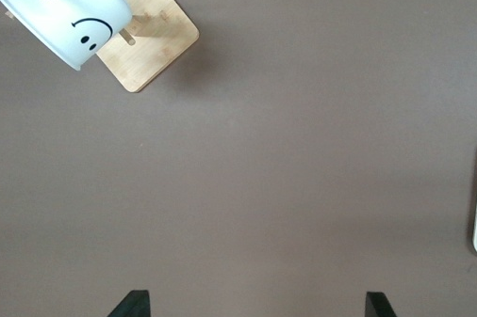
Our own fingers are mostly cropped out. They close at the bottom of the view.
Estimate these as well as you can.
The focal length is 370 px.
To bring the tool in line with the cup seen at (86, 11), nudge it left.
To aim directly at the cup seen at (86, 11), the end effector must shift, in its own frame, up.
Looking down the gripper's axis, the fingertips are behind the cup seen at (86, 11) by 20 centimetres.
